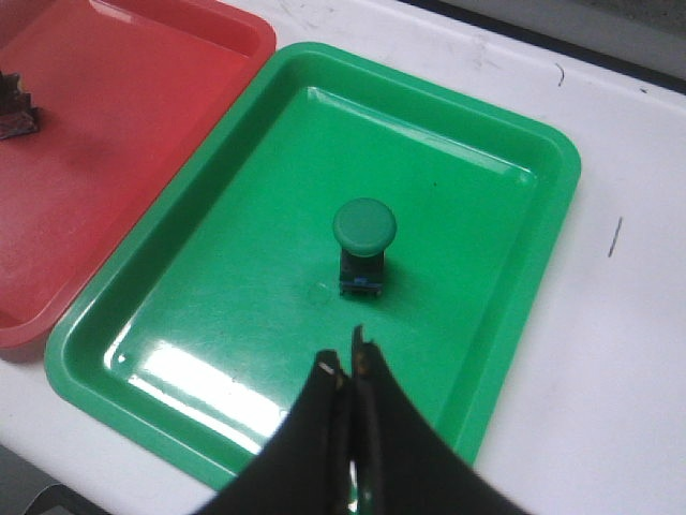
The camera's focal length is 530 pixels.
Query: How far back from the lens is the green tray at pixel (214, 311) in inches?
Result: 14.4 inches
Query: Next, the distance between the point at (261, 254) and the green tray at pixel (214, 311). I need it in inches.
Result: 2.1 inches
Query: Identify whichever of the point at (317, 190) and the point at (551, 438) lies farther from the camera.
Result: the point at (317, 190)
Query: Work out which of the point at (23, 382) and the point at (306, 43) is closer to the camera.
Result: the point at (23, 382)
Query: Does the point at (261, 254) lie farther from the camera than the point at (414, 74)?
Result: no
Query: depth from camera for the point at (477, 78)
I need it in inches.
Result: 18.5 inches
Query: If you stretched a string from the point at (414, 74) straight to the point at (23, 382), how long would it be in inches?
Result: 15.1 inches
